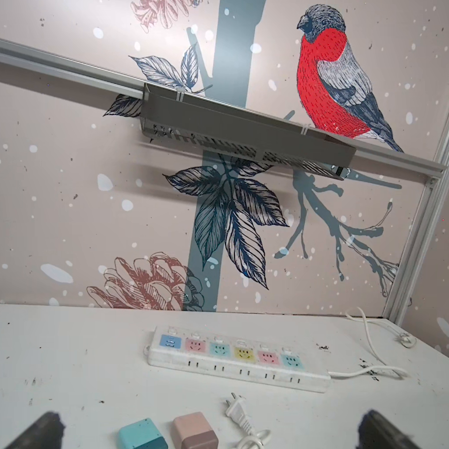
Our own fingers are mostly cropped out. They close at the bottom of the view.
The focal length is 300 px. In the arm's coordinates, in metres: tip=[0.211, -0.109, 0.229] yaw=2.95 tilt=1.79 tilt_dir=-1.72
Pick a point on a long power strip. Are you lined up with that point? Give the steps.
Long power strip: pixel (182, 348)
Spot straight below the gripper: below the picture
Offset right in the picture ≈ -0.005 m
Offset up in the picture ≈ 0.360 m
Picture right, in the arm's axes = (cos(yaw), sin(yaw)) = (cos(2.95), sin(2.95)) = (-0.982, 0.190)
Picture up, in the arm's axes = (-sin(yaw), cos(yaw)) = (-0.190, -0.982)
Move = offset right × picture right + offset up × picture up = -0.005 × (-0.982, 0.190) + 0.360 × (-0.190, -0.982) = (-0.063, -0.354) m
Target = tip + move = (0.211, -0.109) + (-0.063, -0.354) = (0.148, -0.463) m
Distance to move = √((-0.063)² + (-0.354)²) = 0.360 m
Lined up (within 0.02 m)? 0.360 ≥ 0.02, so no
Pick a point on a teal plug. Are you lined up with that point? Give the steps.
Teal plug: pixel (141, 444)
Spot straight below the gripper: below the picture
Offset right in the picture ≈ -0.033 m
Offset up in the picture ≈ 0.181 m
Picture right, in the arm's axes = (cos(yaw), sin(yaw)) = (cos(2.95), sin(2.95)) = (-0.982, 0.190)
Picture up, in the arm's axes = (-sin(yaw), cos(yaw)) = (-0.190, -0.982)
Move = offset right × picture right + offset up × picture up = -0.033 × (-0.982, 0.190) + 0.181 × (-0.190, -0.982) = (-0.002, -0.184) m
Target = tip + move = (0.211, -0.109) + (-0.002, -0.184) = (0.209, -0.293) m
Distance to move = √((-0.002)² + (-0.184)²) = 0.184 m
Lined up (within 0.02 m)? 0.184 ≥ 0.02, so no
